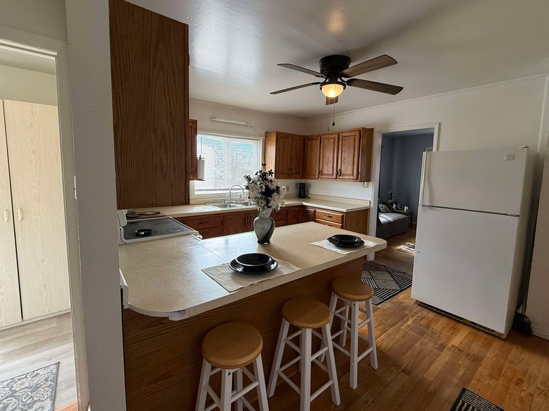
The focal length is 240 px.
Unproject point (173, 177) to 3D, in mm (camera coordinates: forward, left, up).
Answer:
(1060, 463, 130)

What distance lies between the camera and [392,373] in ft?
6.11

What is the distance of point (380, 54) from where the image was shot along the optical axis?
2021 mm

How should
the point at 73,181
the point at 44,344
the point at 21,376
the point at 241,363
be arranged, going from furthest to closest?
the point at 44,344 > the point at 21,376 > the point at 73,181 > the point at 241,363

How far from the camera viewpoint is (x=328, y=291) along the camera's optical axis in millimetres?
1928

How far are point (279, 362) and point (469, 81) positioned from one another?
135 inches

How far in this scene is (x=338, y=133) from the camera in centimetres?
408

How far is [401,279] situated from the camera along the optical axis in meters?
3.47

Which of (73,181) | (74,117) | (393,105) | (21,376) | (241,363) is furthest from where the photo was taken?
(393,105)

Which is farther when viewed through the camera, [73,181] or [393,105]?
[393,105]

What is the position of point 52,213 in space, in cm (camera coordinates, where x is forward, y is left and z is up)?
(227, 219, -7)

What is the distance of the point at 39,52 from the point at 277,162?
11.0 ft

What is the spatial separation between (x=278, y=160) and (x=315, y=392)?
342cm

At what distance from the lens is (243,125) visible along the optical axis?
4.18m

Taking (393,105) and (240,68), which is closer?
(240,68)

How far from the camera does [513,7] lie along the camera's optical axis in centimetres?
144

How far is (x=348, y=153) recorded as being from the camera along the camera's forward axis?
3.97 metres

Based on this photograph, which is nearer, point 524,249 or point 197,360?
point 197,360

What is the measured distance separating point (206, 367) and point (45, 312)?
224 cm

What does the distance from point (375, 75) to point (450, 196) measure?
1.48 metres

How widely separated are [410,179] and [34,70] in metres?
7.44

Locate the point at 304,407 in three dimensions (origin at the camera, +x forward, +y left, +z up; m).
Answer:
(1.39, -0.16, -1.13)

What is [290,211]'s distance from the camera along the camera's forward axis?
167 inches
